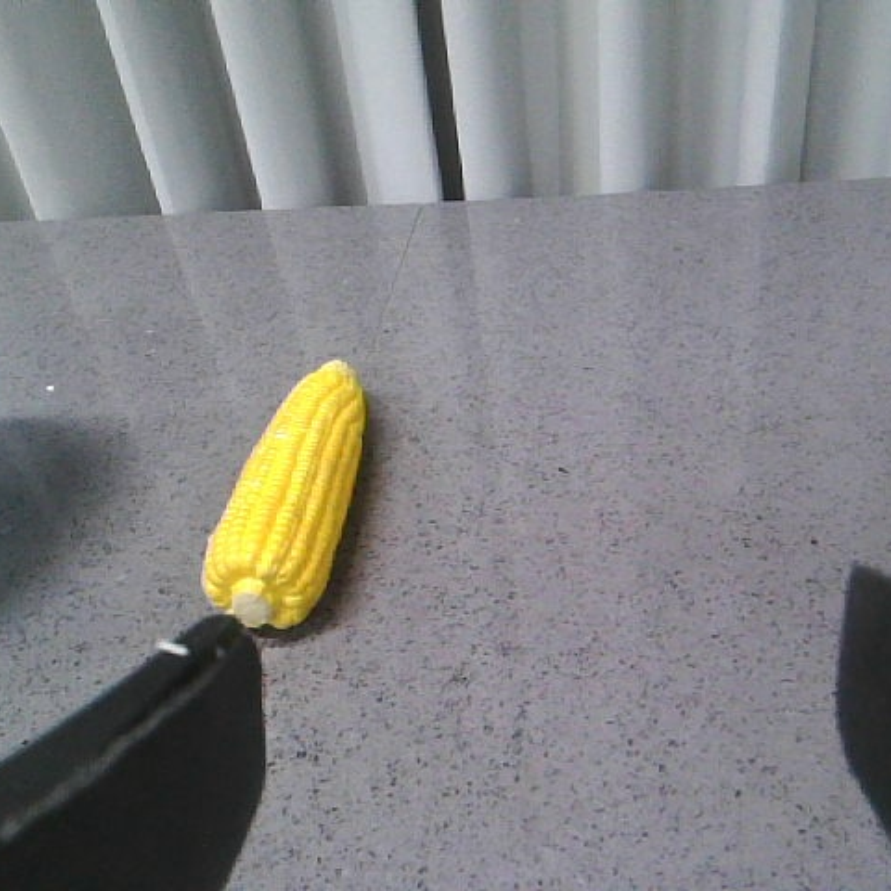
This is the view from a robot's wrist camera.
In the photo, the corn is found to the left of the gripper.
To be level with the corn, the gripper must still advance 23.1 centimeters.
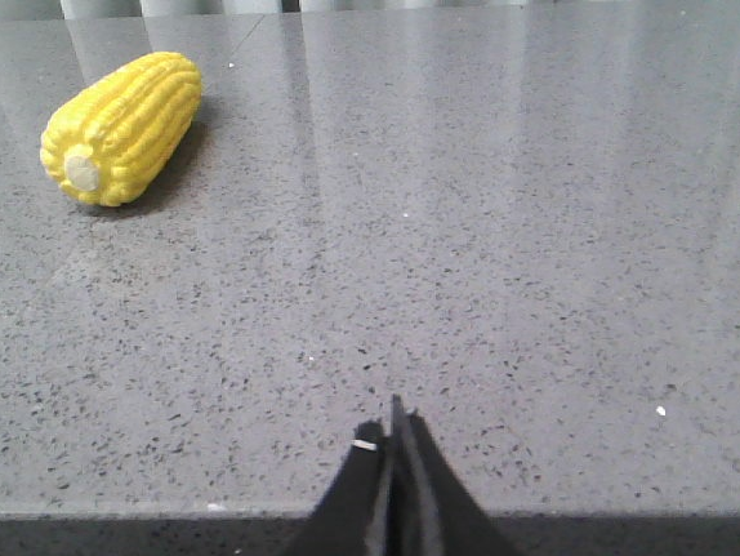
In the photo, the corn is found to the left of the gripper.
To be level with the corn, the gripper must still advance 19.4 centimeters.
